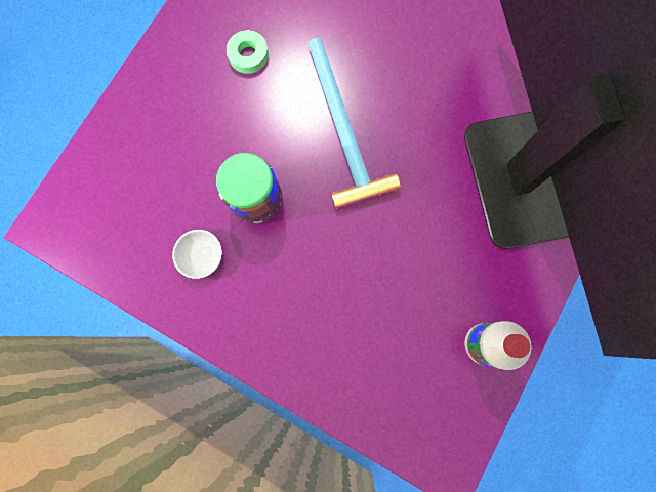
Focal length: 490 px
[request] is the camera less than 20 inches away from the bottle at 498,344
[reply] No.
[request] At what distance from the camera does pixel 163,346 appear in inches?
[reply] Approximately 65.1 inches.
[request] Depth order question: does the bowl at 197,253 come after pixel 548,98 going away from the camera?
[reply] Yes.
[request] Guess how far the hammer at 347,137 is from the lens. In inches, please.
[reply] Approximately 31.5 inches.
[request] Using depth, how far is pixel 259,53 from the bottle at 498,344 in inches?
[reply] Approximately 24.0 inches.
